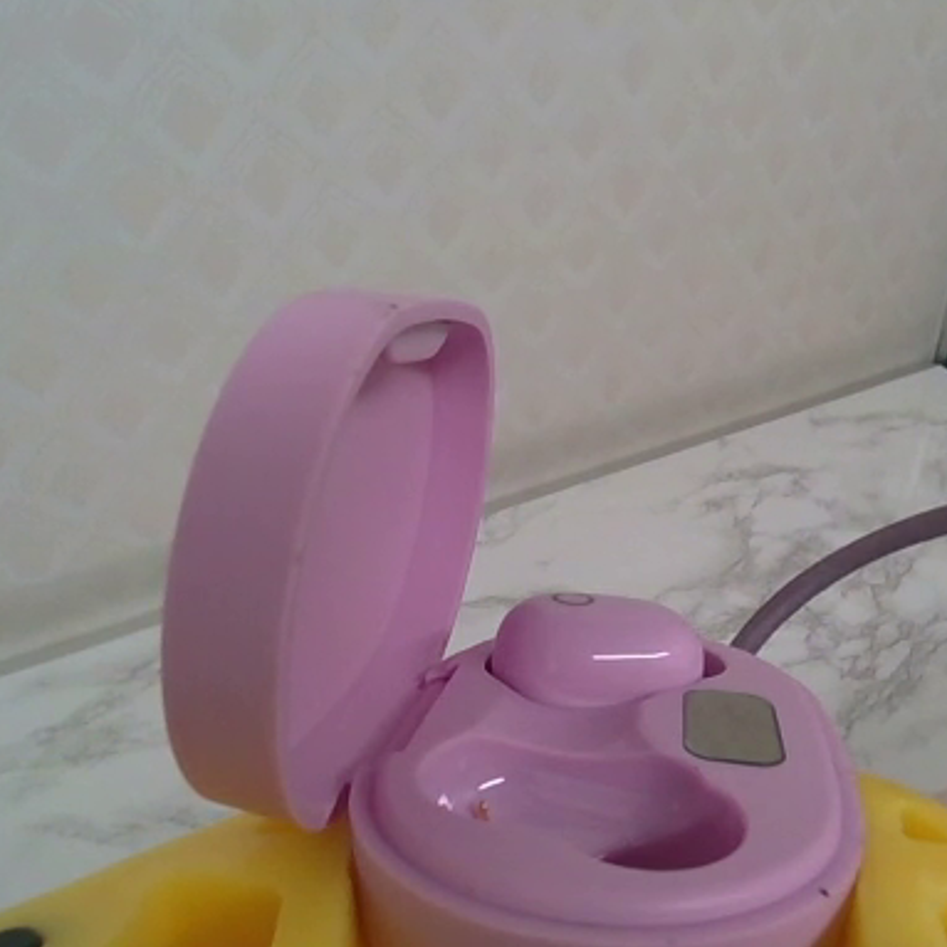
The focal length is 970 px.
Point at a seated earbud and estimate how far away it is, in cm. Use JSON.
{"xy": [567, 651], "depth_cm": 9.4}
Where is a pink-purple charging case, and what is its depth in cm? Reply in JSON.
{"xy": [607, 901], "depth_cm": 6.6}
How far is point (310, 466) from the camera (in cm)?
6.7
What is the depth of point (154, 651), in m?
0.54
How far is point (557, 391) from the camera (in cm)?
67.7
